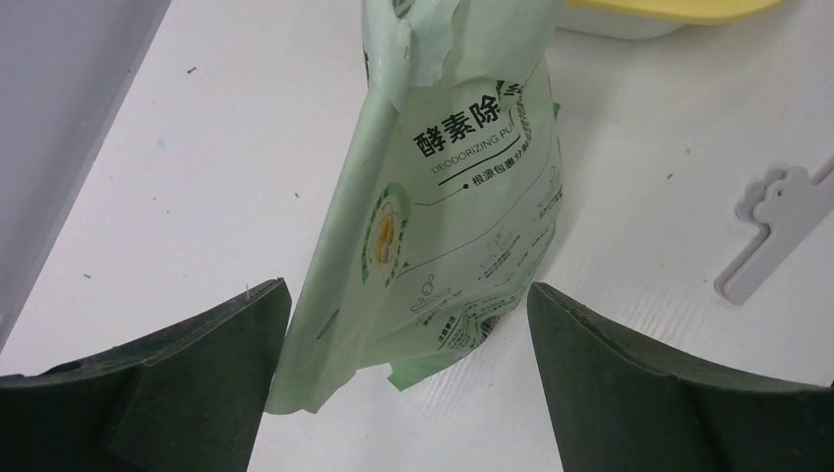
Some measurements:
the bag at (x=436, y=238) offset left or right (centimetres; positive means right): 1
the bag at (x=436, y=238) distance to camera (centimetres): 20
